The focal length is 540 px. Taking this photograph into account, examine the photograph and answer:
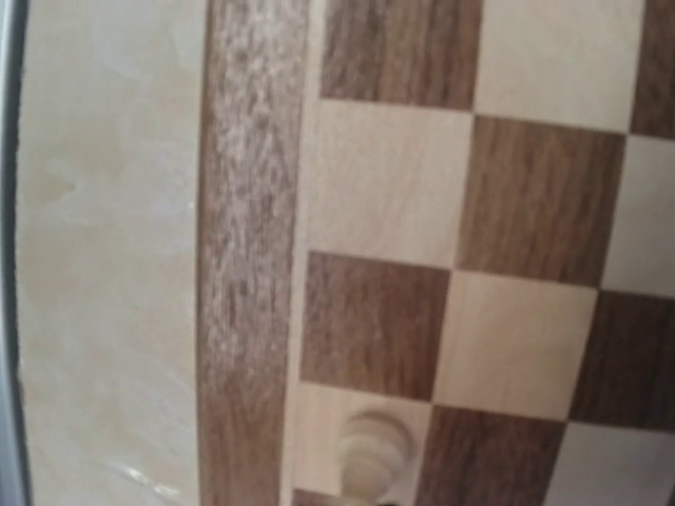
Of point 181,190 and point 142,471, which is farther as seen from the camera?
point 142,471

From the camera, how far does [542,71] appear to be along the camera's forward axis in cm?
9.3

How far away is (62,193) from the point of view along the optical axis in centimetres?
14.8

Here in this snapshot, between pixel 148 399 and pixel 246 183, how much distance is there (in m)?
0.087

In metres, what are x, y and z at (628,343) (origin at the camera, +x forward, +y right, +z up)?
(0.101, 0.061, -0.018)

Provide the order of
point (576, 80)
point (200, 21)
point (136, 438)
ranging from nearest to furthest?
point (576, 80), point (200, 21), point (136, 438)

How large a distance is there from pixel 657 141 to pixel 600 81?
16mm

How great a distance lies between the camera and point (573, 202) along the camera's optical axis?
0.097 meters

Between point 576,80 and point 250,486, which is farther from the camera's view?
point 250,486

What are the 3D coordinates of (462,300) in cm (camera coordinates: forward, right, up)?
(10.7, 2.6, -1.0)

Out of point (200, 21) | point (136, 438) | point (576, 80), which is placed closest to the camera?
point (576, 80)

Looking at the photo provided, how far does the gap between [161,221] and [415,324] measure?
7.5cm

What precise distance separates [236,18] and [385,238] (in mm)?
53

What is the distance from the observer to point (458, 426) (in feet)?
0.374

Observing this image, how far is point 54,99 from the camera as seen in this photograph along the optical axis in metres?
0.141

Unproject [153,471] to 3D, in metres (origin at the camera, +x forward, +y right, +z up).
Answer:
(0.168, -0.060, -0.073)

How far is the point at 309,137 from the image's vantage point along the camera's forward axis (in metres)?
0.105

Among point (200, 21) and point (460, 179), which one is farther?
point (200, 21)

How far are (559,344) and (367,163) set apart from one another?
0.054 metres

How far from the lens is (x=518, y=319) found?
0.105 m

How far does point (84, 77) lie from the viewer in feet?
0.450

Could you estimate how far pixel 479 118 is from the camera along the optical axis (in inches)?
3.83

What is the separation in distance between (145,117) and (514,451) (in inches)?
4.86
